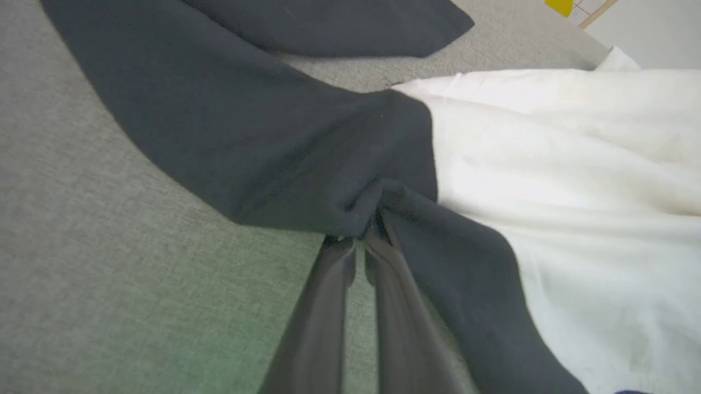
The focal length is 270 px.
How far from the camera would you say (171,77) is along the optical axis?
0.122 meters

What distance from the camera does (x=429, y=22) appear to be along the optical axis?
185 mm

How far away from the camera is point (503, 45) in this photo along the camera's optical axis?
211 mm

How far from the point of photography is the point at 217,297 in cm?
10.8

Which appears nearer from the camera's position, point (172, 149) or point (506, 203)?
point (172, 149)

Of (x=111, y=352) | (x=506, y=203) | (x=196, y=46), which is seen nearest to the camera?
(x=111, y=352)

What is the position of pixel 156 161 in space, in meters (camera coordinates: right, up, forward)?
(-0.085, 0.011, 0.117)

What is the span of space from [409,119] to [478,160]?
48 mm

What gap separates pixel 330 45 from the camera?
0.502 ft

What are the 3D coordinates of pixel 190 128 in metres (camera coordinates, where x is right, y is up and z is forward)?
(-0.072, 0.026, 0.122)

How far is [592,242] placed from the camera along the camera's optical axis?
14.8 cm

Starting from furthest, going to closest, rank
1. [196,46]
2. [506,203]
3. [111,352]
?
[506,203] > [196,46] > [111,352]

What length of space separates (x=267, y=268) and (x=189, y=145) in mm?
66

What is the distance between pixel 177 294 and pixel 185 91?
0.089m

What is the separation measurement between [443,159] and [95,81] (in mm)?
171

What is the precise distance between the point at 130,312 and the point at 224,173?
6.5 centimetres

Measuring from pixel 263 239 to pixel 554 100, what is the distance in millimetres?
207

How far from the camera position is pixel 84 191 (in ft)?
0.351

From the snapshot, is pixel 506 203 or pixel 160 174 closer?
pixel 160 174

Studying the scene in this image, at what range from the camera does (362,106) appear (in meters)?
0.128

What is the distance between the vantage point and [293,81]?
131mm

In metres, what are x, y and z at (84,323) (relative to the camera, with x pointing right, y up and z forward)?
(-0.100, -0.053, 0.096)

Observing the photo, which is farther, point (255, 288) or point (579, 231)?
point (579, 231)
